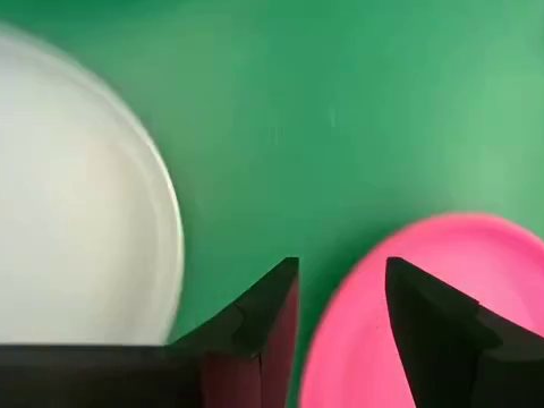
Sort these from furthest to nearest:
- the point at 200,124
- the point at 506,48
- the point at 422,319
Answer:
1. the point at 506,48
2. the point at 200,124
3. the point at 422,319

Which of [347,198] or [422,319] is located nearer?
[422,319]

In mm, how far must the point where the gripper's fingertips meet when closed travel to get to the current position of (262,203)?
105

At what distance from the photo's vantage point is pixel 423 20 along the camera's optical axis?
25.2 centimetres

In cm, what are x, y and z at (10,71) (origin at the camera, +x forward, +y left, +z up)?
(18.1, 12.0, 6.1)

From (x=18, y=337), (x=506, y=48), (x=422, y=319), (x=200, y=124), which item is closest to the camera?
(x=422, y=319)

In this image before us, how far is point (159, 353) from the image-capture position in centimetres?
3.6

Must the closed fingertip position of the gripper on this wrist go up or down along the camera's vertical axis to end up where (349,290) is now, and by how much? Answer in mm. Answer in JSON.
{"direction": "down", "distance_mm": 28}

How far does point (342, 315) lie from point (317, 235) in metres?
0.05

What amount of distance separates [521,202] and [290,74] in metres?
0.19

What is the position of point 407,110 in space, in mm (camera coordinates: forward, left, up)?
(239, -91, 63)

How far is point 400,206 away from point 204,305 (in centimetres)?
13.3

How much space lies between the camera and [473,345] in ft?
0.19

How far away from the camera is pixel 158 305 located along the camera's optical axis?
0.609 ft

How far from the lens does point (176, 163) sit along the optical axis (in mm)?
199

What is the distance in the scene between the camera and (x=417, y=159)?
237mm

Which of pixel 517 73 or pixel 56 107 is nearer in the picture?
pixel 56 107

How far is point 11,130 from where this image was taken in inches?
7.07

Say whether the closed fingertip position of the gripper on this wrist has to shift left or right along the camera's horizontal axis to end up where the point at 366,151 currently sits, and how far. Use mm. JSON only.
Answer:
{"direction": "right", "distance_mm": 39}

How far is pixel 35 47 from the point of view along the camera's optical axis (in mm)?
186

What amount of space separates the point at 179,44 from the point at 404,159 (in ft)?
0.50

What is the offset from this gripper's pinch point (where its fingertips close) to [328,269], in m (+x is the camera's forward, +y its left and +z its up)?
(0.104, -0.012, -0.018)

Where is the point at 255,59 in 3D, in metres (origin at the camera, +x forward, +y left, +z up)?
(0.217, 0.009, 0.084)

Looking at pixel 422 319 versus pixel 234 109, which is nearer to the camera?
pixel 422 319

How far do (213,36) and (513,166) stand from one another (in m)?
0.23

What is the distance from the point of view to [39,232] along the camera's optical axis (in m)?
0.18

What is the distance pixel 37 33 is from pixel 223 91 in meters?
0.09
